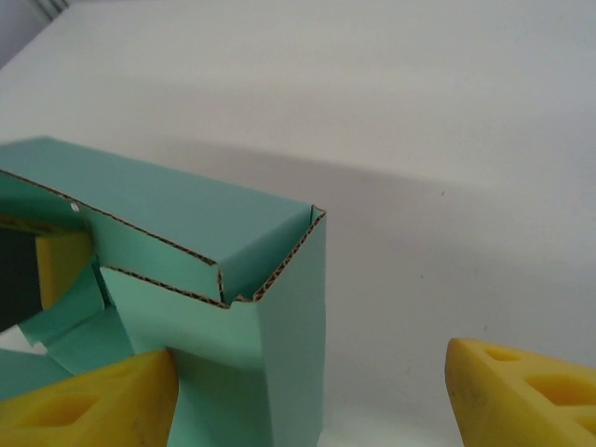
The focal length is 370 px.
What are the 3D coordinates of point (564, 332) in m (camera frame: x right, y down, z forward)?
(0.119, 0.050, 0.162)

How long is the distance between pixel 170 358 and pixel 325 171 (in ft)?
0.59

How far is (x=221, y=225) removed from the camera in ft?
0.29

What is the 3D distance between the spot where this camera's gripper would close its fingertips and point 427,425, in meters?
0.10

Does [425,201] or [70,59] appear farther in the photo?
[70,59]

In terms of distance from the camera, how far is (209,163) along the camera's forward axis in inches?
11.25

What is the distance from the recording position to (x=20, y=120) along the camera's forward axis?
41.1 cm

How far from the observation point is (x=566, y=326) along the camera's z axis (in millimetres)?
163

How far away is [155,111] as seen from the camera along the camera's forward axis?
0.35m

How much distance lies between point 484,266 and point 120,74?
41.0 centimetres

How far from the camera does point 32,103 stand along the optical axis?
16.78 inches

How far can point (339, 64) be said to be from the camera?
1.003 ft

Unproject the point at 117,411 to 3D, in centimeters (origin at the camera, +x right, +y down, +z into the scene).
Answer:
(-3.4, 3.5, 6.8)

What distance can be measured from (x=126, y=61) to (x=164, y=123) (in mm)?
145

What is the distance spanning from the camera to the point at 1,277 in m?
0.12

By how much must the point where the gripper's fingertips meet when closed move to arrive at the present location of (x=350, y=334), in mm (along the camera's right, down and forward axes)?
(25, 22, 94)

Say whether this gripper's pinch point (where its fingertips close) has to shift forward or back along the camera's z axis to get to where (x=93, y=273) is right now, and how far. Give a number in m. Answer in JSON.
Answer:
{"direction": "forward", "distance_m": 0.053}

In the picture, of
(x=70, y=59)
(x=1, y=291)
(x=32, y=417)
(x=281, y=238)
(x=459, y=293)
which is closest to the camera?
(x=32, y=417)

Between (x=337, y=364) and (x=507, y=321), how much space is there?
0.08m

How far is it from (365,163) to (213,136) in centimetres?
13.3

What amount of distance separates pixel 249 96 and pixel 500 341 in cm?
26.3

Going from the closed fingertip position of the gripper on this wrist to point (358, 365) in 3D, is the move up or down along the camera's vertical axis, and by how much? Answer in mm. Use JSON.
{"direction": "down", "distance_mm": 35}

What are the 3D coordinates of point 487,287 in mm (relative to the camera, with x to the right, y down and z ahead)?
(94, 32, 181)

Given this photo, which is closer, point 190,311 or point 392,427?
point 190,311

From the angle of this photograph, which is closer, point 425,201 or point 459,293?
point 459,293

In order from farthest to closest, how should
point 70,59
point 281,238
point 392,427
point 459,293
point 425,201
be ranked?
point 70,59
point 425,201
point 459,293
point 392,427
point 281,238

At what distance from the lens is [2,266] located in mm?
120
